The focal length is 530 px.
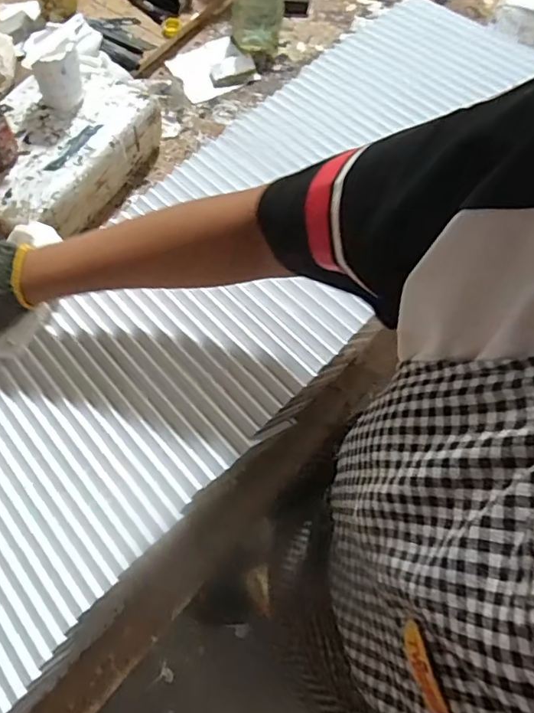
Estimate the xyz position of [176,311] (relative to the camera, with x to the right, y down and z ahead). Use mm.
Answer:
(-104, -51, 555)

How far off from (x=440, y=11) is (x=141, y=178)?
0.493 m

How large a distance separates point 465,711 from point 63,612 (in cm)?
30.3

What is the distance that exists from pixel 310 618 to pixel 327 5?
3.076 ft

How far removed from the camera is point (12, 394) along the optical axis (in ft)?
1.646

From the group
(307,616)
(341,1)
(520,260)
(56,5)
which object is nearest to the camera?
(520,260)

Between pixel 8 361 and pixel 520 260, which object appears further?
pixel 8 361

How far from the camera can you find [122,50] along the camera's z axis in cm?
77.3

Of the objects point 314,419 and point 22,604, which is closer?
point 22,604

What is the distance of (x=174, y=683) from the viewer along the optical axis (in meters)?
1.215

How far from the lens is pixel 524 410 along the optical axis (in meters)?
0.272

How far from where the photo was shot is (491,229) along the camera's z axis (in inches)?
10.57

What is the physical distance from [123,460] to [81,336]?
5.48 inches

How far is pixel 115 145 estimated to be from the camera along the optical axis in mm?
653

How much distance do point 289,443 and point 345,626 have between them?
9.23 inches

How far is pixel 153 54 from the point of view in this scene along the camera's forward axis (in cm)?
80.2

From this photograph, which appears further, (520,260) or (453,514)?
(453,514)

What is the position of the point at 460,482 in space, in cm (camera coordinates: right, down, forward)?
(8.4, 5.7, 29.0)

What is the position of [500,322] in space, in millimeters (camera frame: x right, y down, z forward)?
(104, -19, 287)

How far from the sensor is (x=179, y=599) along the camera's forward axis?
56.4 cm

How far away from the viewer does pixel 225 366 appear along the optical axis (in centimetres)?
54.8

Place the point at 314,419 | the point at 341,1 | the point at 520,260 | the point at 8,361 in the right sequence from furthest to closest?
the point at 341,1 > the point at 314,419 > the point at 8,361 > the point at 520,260

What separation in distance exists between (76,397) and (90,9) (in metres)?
0.730
